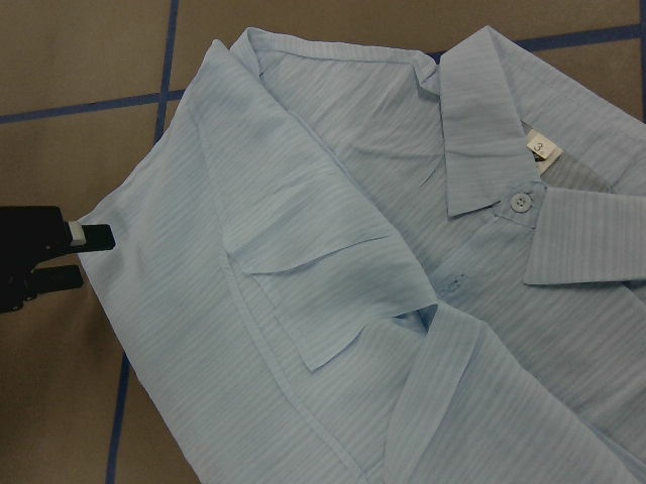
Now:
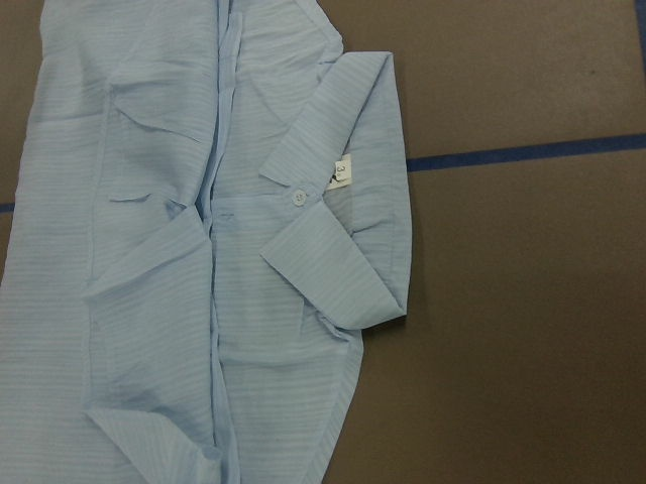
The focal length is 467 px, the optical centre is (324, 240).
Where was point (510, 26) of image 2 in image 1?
out of view
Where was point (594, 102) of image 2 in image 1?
out of view
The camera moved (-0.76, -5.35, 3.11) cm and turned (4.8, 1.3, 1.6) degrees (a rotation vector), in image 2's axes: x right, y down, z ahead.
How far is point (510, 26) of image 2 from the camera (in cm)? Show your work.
Same point in image 1: out of view, so can't triangulate
Depth by eye: about 33.3 cm
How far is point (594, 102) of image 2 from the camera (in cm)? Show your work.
Same point in image 1: out of view, so can't triangulate
Depth by eye: about 30.1 cm
